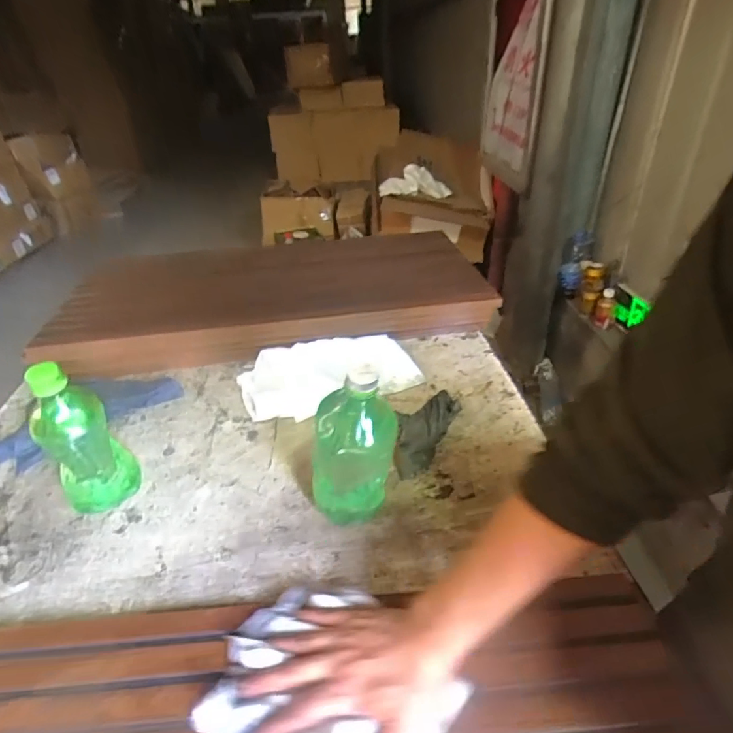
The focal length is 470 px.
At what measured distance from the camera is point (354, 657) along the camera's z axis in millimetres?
368

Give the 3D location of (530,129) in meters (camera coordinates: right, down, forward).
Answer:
(0.671, -0.971, 1.926)

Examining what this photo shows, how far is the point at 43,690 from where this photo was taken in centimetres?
38.9

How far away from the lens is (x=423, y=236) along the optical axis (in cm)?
106.5

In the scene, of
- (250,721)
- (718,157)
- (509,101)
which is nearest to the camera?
(250,721)

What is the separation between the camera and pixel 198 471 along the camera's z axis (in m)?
0.605

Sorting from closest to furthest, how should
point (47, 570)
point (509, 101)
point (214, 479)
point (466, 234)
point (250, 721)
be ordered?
point (250, 721)
point (47, 570)
point (214, 479)
point (509, 101)
point (466, 234)

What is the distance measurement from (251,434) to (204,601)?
0.242 metres

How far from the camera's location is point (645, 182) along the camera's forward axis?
4.987 feet

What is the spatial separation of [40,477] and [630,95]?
198.1cm

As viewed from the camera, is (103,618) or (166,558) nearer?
(103,618)

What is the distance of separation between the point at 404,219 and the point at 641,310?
1.359 meters

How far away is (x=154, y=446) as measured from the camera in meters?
0.648

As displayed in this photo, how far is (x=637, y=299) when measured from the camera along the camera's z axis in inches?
60.27

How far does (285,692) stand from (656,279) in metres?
1.675

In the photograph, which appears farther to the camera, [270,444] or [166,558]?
[270,444]

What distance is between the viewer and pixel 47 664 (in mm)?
405

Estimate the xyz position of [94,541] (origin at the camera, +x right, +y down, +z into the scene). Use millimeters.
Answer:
(-304, 195, 524)

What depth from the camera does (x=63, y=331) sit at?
782mm

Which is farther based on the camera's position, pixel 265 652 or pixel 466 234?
pixel 466 234

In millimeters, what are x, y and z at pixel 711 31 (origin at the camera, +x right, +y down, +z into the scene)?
(935, -908, 1271)

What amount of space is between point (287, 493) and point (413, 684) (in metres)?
0.272

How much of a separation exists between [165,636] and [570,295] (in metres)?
1.833
